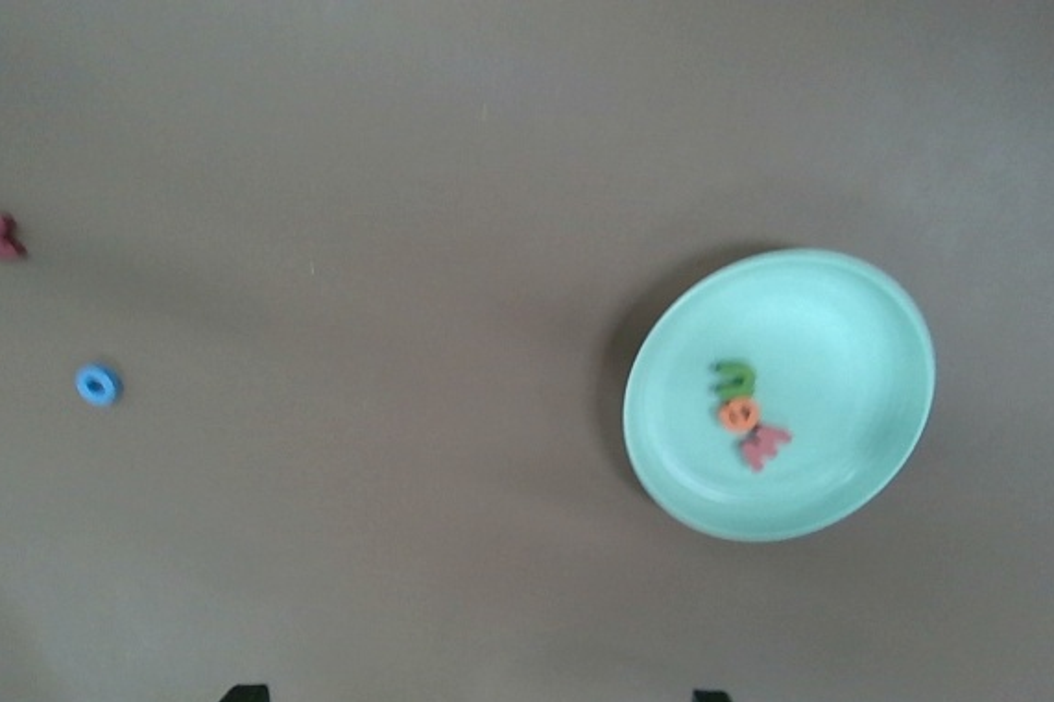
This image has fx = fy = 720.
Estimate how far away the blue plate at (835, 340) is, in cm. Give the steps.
True size ≈ 19.5 cm
Opposite edges: (626, 395), (931, 395)
Apparent size = 931 − 626 = 305 px
Depth = focal length × true size / apparent size = 720 × 19.5 / 305 = 46.0 cm
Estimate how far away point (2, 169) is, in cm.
42.2
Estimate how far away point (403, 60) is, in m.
0.397
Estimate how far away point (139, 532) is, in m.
0.531
